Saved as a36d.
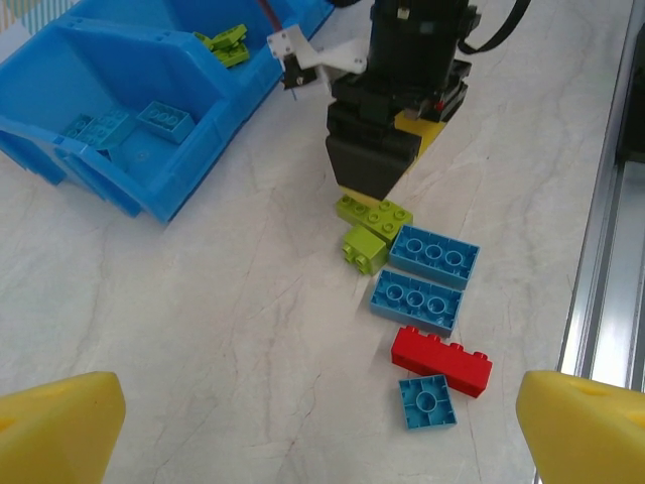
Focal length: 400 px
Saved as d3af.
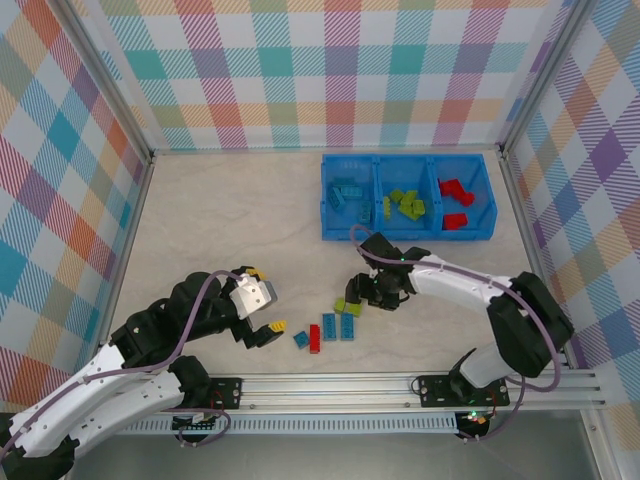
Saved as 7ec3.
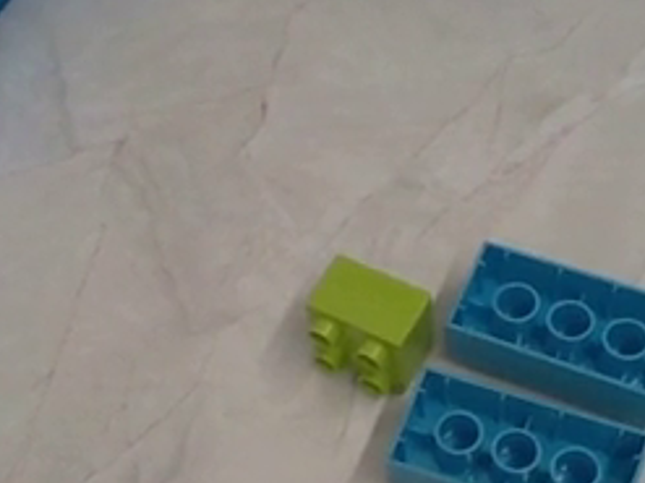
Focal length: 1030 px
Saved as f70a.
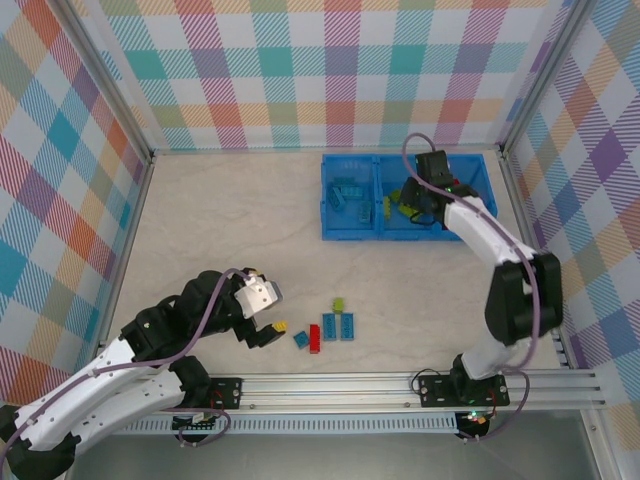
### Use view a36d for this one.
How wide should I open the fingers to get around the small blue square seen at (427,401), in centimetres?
I'd put it at 3.1 centimeters.

